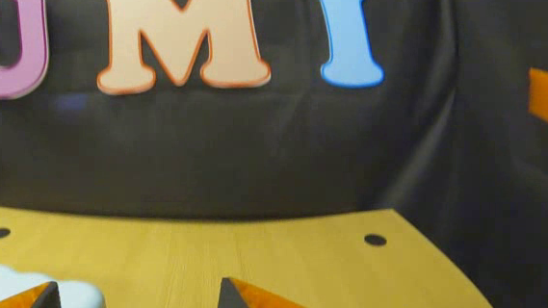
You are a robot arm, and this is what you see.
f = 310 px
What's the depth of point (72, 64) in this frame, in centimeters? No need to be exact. 49
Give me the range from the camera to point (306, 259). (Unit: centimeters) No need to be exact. 55
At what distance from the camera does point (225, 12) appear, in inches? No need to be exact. 22
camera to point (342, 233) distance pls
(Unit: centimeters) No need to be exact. 65
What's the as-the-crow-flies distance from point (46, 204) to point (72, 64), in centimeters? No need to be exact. 38
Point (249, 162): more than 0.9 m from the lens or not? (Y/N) N.
